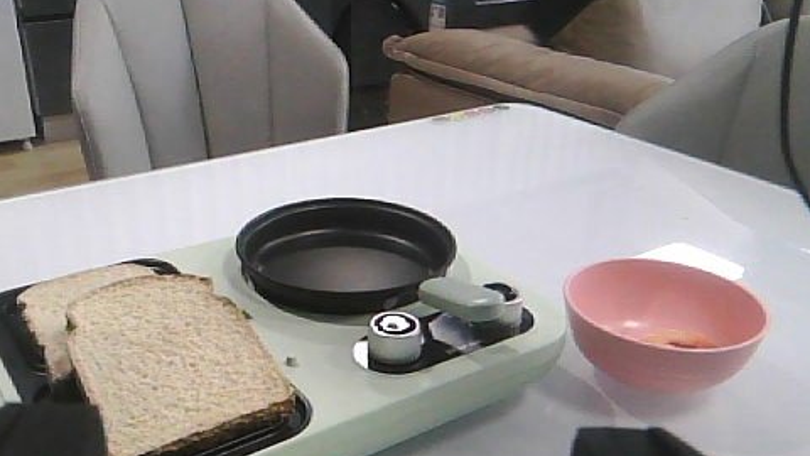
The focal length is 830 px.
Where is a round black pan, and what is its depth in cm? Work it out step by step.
Pixel: (331, 255)
Opposite edges: (238, 255), (454, 255)
Size in pixels = 454 - 238 = 216 px
True size ≈ 15.8 cm
Distance from the camera = focal length · true size / size in pixels = 830 · 15.8 / 216 = 60.7 cm
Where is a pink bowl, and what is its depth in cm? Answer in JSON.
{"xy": [665, 325], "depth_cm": 62.8}
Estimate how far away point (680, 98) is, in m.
1.065
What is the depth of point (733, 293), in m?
0.596
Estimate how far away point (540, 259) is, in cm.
76.9
